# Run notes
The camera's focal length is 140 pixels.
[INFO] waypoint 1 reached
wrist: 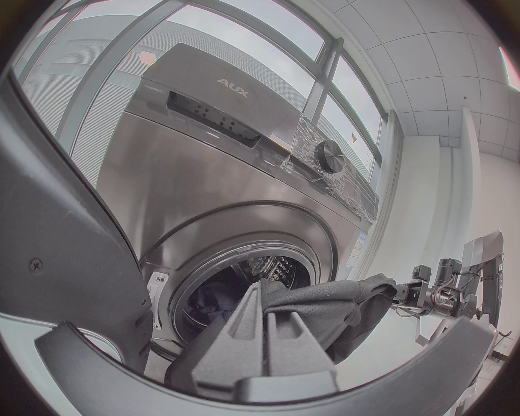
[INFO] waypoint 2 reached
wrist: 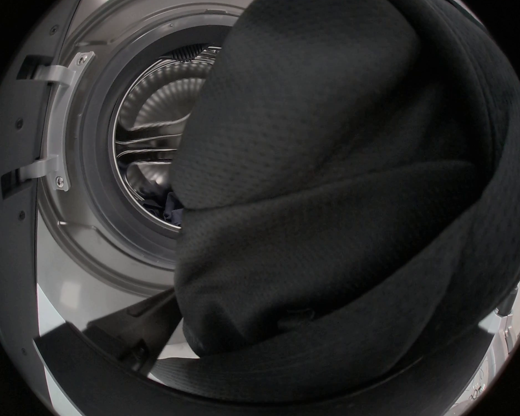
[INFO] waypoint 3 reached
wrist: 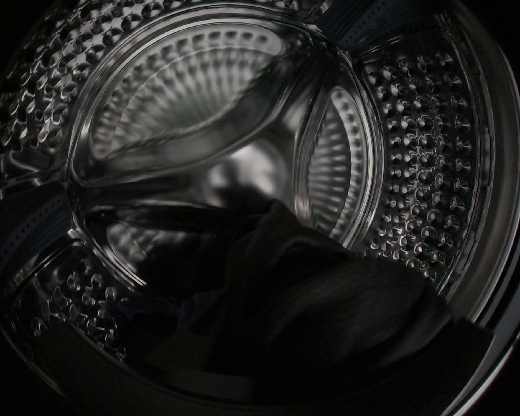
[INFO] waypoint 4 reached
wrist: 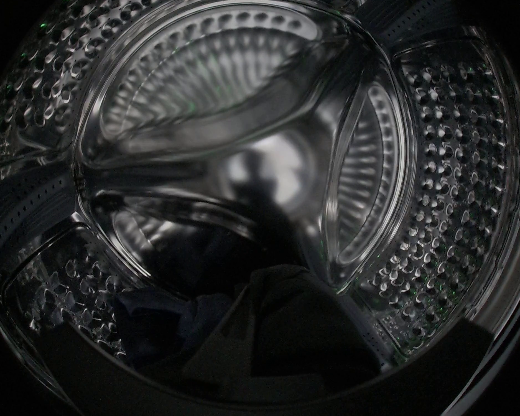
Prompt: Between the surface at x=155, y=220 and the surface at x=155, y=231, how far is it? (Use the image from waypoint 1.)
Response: 1.5 centimeters.

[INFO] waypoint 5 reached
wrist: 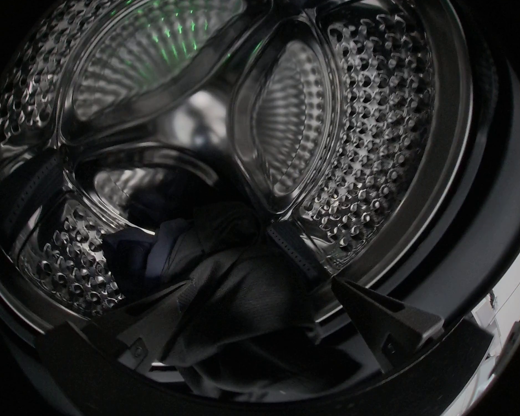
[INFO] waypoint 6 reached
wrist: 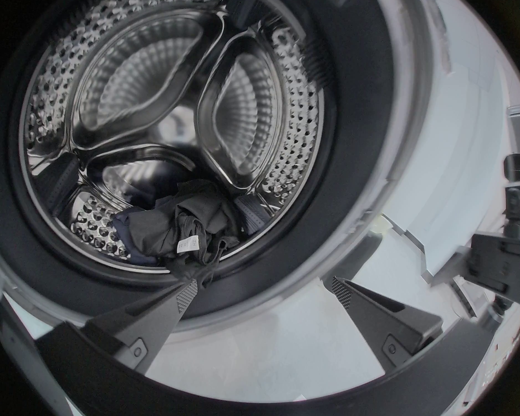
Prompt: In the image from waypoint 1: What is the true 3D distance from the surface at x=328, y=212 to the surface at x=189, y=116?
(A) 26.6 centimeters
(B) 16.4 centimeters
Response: A

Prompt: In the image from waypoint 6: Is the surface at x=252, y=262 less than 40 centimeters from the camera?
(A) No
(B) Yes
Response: B

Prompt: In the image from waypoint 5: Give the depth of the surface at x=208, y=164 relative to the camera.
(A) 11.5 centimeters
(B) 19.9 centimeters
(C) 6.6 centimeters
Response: B

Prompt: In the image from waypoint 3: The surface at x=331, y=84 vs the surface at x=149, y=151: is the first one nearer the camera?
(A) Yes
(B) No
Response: B

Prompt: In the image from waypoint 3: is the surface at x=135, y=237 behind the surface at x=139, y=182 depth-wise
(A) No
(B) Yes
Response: B

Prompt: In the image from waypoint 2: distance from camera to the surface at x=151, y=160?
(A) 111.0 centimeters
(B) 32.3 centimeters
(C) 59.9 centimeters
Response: B

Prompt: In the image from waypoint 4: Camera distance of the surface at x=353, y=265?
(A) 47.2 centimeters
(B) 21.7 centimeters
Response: B

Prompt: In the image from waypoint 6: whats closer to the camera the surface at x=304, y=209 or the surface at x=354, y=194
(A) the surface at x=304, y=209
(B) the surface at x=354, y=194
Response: B

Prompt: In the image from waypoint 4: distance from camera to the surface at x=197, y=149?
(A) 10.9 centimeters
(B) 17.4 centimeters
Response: A

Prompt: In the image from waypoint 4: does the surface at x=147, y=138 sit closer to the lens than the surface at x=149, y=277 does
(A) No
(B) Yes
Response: B

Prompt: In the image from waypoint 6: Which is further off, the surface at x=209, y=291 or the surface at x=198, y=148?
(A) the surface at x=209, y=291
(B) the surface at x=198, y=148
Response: B

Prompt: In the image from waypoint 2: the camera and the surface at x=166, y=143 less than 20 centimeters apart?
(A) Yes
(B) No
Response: B

